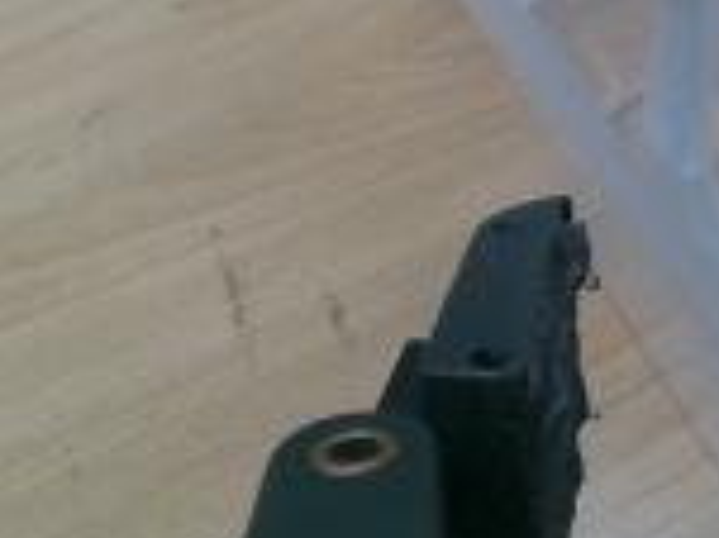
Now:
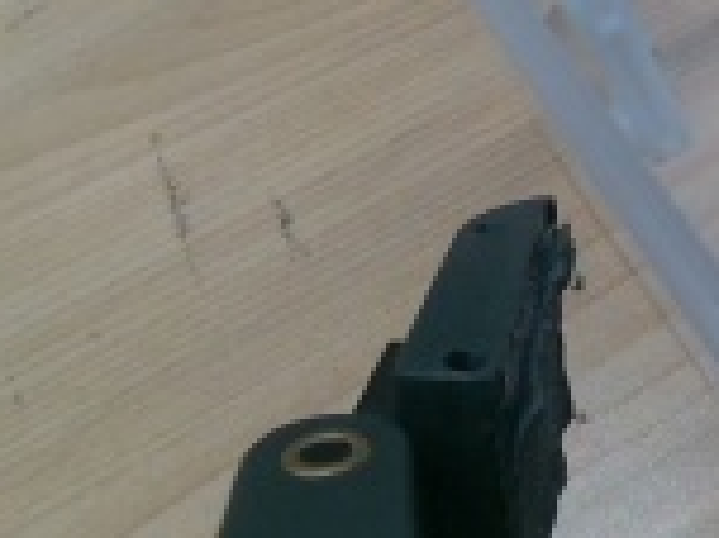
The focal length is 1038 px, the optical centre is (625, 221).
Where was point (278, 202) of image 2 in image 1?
[331, 297]
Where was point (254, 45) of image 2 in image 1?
[312, 150]
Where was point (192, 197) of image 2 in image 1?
[250, 288]
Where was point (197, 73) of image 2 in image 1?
[258, 174]
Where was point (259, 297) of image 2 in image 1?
[310, 384]
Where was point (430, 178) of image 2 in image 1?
hidden
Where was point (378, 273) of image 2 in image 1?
hidden
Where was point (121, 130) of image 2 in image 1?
[184, 223]
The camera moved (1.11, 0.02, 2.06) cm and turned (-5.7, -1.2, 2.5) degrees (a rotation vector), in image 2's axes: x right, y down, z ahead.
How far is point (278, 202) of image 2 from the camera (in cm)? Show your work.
In image 1: (331, 297)
Lens distortion: small
With the camera's turn undone = (331, 297) rotated by (5.7, 1.2, -2.5) degrees = (356, 206)
Disparity in x = 356 - 278 = 78 px
Pixels from centre = 356 - 625 = -269 px
Depth = (focal length * move right - pixels from centre * move ahead) / disparity = (1038 * 1.11 - (-269) * 2.06) / 78 = (1152.18 - (-554.14)) / 78 = 1706.32 / 78 = 21.9 cm
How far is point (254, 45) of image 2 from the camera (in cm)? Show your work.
In image 1: (312, 150)
Lens distortion: small
With the camera's turn undone = (312, 150) rotated by (5.7, 1.2, -2.5) degrees = (327, 59)
Disparity in x = 327 - 254 = 73 px
Pixels from centre = 327 - 625 = -298 px
Depth = (focal length * move right - pixels from centre * move ahead) / disparity = (1038 * 1.11 - (-298) * 2.06) / 73 = (1152.18 - (-613.88)) / 73 = 1766.06 / 73 = 24.2 cm
